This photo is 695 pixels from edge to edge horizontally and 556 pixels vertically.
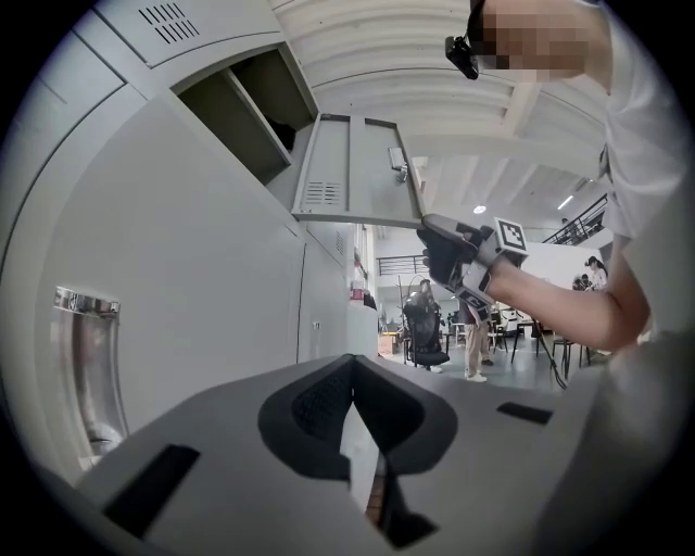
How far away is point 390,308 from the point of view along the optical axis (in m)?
4.858

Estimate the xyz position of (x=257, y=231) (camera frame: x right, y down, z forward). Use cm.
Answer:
(-11.6, -5.6, 18.7)

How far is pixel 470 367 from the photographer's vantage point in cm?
208.0

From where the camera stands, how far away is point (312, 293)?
0.314m

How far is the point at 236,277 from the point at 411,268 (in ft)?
17.638

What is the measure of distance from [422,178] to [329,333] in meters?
5.321

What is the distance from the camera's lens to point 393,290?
16.353 feet

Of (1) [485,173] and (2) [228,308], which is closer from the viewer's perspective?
(2) [228,308]

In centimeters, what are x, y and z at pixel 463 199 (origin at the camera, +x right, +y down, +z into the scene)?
(375.9, -257.0, 452.9)

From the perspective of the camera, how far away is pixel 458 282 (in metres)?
0.241

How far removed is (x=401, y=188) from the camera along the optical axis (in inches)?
12.85

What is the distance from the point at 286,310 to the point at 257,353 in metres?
0.079

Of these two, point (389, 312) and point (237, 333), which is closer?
point (237, 333)

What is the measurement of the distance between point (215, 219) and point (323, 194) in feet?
0.724

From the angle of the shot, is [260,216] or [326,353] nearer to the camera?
[260,216]

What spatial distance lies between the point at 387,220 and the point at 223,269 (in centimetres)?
26.7

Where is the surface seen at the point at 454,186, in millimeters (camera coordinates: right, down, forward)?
(3207, -2775, 4170)

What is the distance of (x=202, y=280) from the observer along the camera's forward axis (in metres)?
0.116

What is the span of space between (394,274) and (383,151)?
494.1 cm

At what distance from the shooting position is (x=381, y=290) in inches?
198.36

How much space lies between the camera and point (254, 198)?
180 millimetres

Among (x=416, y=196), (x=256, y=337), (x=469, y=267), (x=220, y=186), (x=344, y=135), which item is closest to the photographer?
(x=220, y=186)

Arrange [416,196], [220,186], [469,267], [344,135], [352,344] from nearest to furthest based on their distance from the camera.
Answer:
1. [220,186]
2. [469,267]
3. [416,196]
4. [344,135]
5. [352,344]
